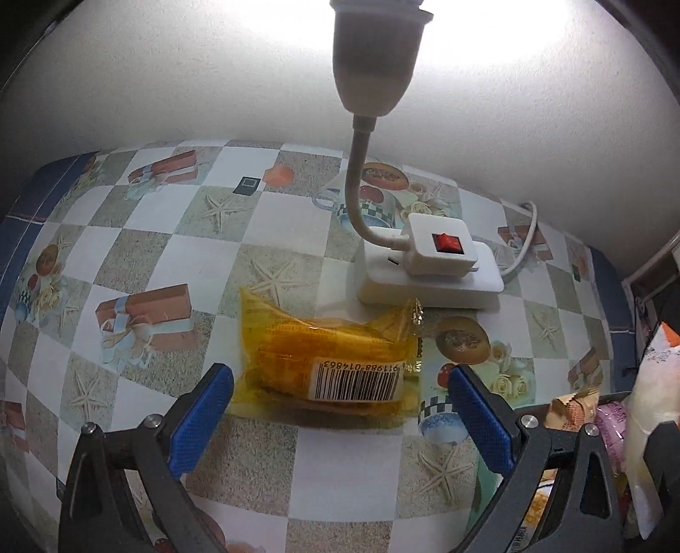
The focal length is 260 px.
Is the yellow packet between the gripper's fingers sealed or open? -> It looks sealed
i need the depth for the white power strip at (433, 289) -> 16.7 cm
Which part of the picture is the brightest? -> The wall at the top
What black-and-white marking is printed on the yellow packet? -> A barcode
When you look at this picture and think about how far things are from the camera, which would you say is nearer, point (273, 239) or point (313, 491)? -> point (313, 491)
